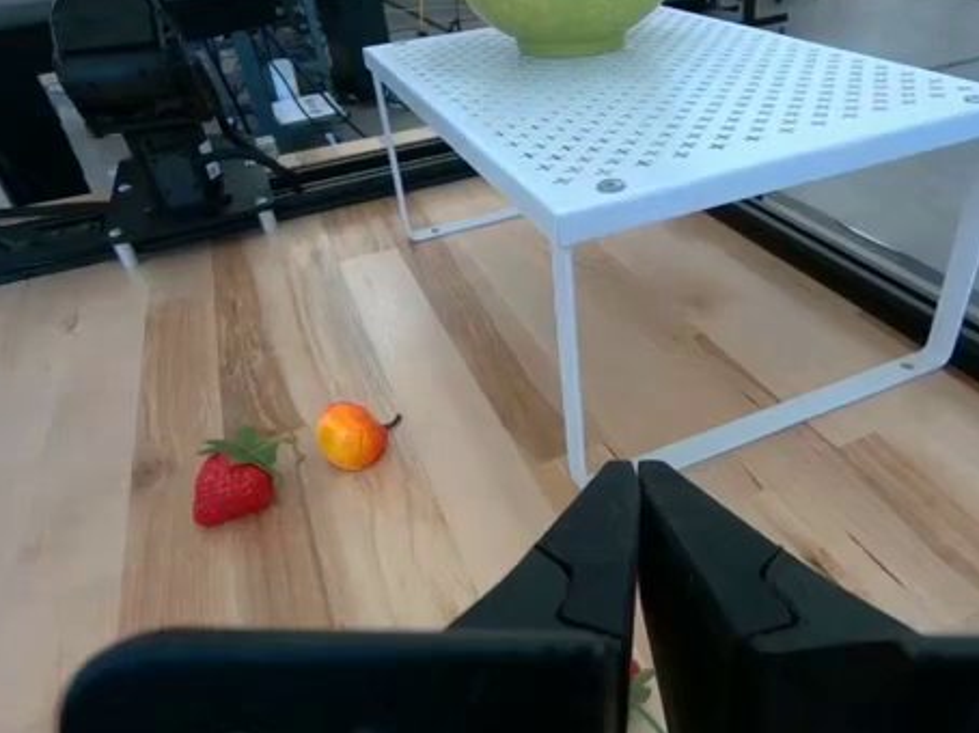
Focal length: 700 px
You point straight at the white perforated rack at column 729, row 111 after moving 5.7cm to the right and 5.4cm up.
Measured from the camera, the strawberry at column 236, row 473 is 30.3cm away.
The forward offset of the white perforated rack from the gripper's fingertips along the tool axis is 22.6cm.
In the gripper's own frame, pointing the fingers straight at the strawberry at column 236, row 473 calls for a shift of 15.8cm to the left and 9.4cm down.
